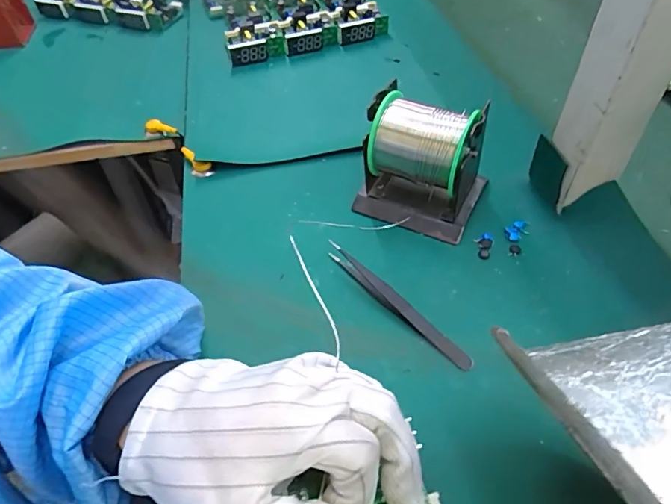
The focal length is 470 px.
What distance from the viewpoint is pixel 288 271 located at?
0.364 metres

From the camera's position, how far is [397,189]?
40.2 centimetres

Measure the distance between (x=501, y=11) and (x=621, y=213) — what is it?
1.491ft

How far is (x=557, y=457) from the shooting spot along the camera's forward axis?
26.0 centimetres

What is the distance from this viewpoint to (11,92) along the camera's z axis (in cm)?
68.0

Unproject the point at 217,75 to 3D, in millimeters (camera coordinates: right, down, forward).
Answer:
(-141, -211, 568)

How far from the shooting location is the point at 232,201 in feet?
1.420

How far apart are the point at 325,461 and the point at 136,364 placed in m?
0.126

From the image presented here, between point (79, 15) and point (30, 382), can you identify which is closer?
point (30, 382)

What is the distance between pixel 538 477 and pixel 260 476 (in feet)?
0.503

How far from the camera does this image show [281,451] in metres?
0.203

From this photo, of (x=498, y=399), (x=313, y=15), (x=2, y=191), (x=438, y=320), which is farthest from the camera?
(x=2, y=191)

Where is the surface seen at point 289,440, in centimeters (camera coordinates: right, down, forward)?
(-1.9, 8.0, 20.4)

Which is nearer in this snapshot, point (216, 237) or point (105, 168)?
point (216, 237)

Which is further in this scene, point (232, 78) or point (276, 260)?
point (232, 78)

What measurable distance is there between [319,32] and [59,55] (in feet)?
1.283

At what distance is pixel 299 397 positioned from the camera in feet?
0.702

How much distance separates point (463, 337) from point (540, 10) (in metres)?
0.520

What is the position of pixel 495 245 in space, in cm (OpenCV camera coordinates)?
(12.4, -0.5, 36.3)

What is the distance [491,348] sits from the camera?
30.4 cm

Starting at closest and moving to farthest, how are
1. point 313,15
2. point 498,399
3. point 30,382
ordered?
point 30,382 → point 498,399 → point 313,15

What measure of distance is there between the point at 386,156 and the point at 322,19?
0.330 meters

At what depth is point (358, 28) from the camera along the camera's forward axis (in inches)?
23.09
